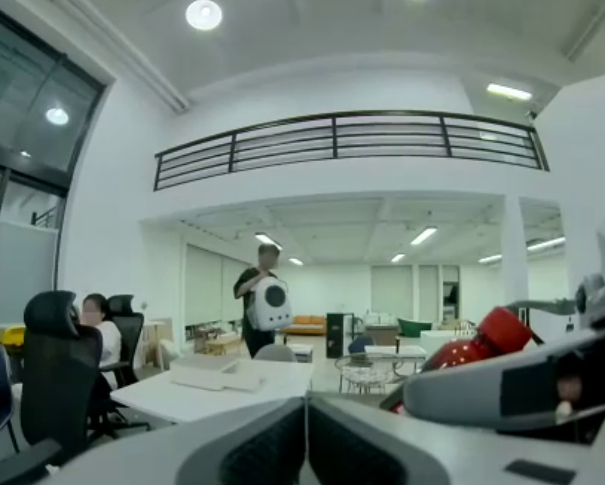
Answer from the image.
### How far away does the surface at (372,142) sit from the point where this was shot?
About 285.2 centimeters.

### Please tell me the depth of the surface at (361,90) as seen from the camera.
About 316.1 centimeters.

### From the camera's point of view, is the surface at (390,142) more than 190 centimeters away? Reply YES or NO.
YES.

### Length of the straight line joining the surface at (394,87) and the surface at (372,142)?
About 119.5 centimeters.

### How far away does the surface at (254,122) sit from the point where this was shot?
About 340.1 centimeters.

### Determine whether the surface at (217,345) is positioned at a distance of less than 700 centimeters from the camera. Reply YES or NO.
YES.

